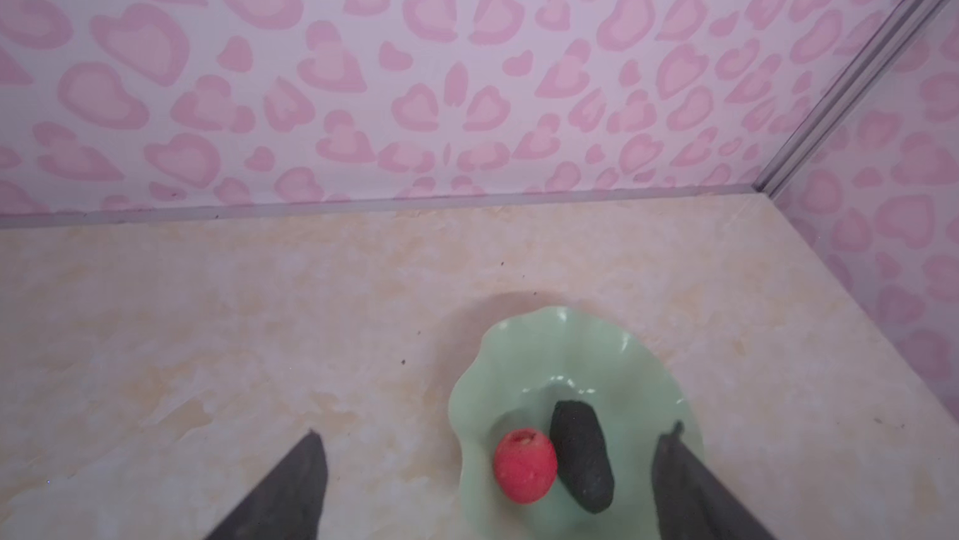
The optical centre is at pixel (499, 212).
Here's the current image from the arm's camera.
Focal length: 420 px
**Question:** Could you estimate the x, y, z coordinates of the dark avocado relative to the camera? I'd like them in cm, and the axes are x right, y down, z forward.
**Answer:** (8.3, 20.2, 36.2)

